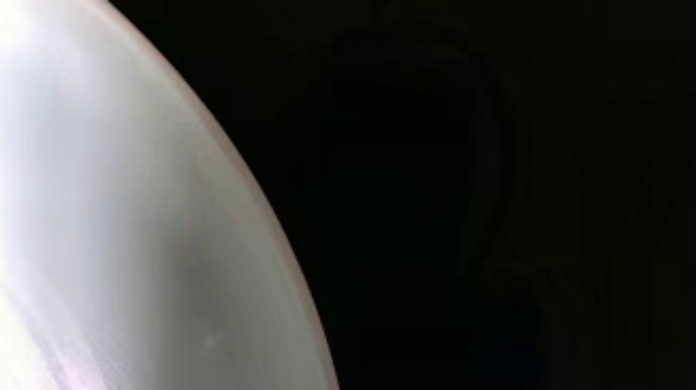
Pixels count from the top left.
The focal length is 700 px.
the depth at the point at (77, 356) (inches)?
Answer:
3.8
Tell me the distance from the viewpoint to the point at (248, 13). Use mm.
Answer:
98
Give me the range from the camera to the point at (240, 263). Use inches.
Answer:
3.7
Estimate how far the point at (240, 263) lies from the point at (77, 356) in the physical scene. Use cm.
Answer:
2.8
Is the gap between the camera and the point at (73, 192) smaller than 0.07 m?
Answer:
No
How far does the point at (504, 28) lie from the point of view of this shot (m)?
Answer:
0.098
